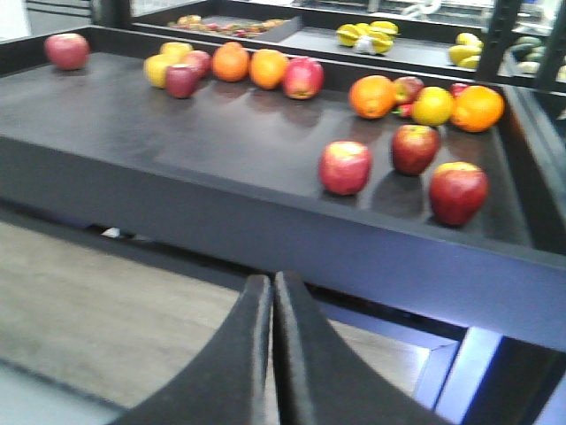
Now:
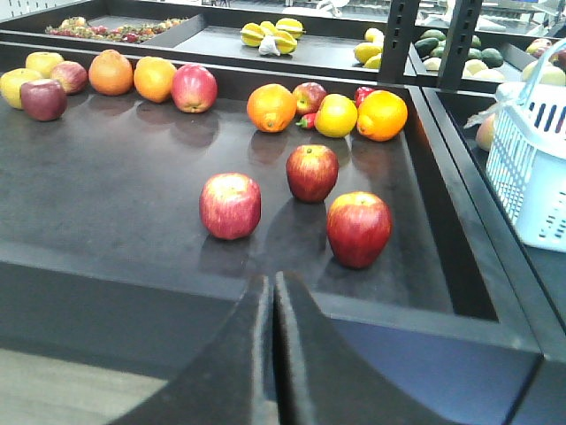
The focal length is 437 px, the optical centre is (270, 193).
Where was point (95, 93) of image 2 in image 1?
[216, 79]
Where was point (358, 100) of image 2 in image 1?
[453, 94]
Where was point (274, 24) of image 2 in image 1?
[369, 26]
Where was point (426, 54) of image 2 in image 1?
[521, 58]
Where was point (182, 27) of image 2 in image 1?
[284, 26]
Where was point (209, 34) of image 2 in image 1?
[306, 34]
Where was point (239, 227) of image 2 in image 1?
[352, 184]
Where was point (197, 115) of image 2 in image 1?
[302, 101]
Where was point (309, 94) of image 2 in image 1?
[408, 86]
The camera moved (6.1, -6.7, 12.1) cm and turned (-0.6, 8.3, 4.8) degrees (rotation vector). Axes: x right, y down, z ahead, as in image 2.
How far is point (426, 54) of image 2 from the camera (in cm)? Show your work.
In image 1: (521, 58)
Lens distortion: small
With the camera's turn undone = (521, 58) rotated by (0.6, -8.3, -4.8) degrees = (432, 45)
Disparity in y = 45 − 54 = -9 px, too small to triangulate
Depth by eye ≈ 143.7 cm
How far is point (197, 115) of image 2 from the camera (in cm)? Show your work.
In image 1: (302, 101)
Lens distortion: small
With the camera's turn undone = (302, 101) rotated by (0.6, -8.3, -4.8) degrees = (231, 96)
Disparity in x = 231 − 197 = 34 px
Pixels from centre = 231 − 270 = -39 px
Depth = (focal length × move right − pixels from centre × move ahead) / disparity = (437 × 6.1 − (-39) × 12.1) / 34 = (2665.7 − (-471.9)) / 34 = 3137.6 / 34 = 92.3 cm
